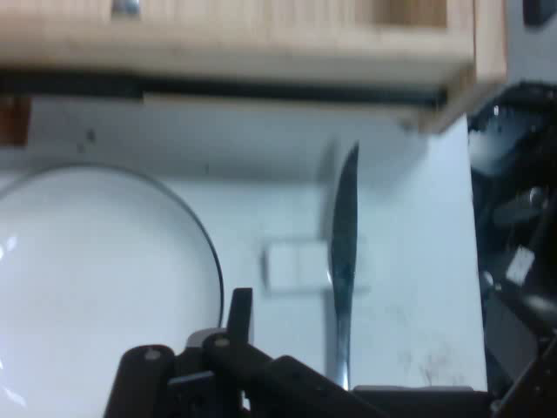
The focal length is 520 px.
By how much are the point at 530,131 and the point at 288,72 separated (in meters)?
0.634

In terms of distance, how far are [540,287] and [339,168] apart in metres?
0.383

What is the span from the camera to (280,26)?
0.286 meters

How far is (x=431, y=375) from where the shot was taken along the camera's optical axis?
0.363 metres

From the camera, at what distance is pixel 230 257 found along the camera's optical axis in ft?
1.219

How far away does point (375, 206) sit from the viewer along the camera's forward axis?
0.383 metres

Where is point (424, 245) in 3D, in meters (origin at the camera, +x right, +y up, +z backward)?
(0.104, -0.026, -0.380)

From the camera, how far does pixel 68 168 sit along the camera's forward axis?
36.3 centimetres

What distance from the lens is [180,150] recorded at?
0.386m

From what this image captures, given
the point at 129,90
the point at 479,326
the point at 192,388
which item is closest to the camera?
the point at 192,388

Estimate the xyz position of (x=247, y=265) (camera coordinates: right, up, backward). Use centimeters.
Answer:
(-2.2, -4.0, -37.1)

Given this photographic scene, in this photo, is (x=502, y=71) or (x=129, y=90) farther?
(x=129, y=90)

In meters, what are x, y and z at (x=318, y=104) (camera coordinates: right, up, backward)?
(0.026, 0.069, -0.349)

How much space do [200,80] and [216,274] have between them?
12.6 cm

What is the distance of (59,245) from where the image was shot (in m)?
0.362

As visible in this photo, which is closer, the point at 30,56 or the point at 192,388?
the point at 192,388

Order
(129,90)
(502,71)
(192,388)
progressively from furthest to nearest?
(129,90), (502,71), (192,388)

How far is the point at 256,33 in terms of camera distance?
0.284 meters

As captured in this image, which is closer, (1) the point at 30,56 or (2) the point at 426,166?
(1) the point at 30,56

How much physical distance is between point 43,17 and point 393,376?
0.305m

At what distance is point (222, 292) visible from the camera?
340mm

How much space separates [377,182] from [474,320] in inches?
4.66

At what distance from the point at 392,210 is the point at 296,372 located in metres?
0.286
